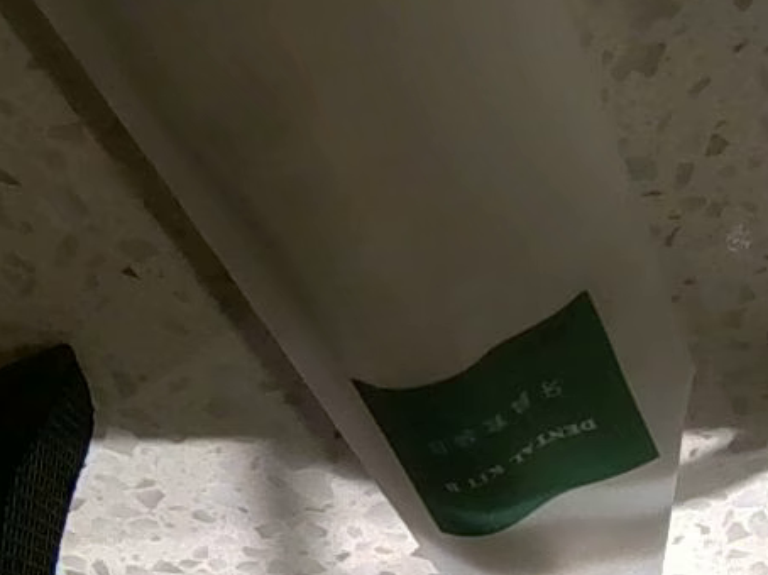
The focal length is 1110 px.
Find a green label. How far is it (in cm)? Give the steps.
Position in the image: (516, 430)
Edge pixels: (404, 467), (621, 373)
Size in pixels = √((621 − 404)² + (467 − 373)²) = 236 px
Actual size ≈ 2.6 cm
Depth = focal length × actual size / size in pixels = 1110 × 2.6 / 236 = 12.2 cm
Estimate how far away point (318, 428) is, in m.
0.14
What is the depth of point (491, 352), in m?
0.11
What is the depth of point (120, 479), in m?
0.14
